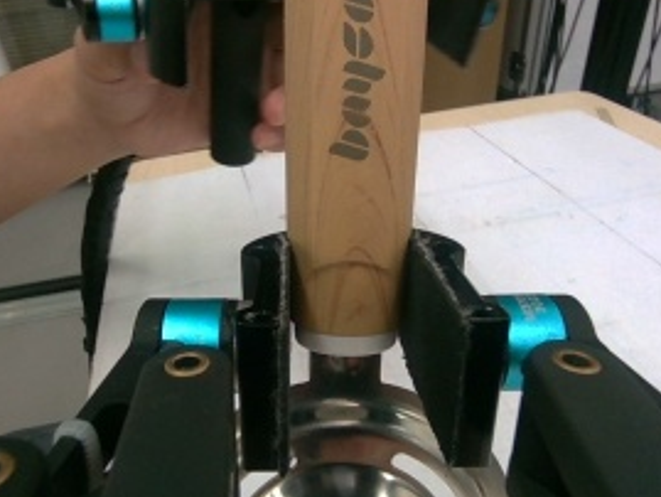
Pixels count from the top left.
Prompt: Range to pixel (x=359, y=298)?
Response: 9.8 centimeters from the camera.

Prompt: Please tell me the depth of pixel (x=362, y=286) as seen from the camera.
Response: Its depth is about 9.7 centimeters.

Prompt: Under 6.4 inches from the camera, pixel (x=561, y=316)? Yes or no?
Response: yes

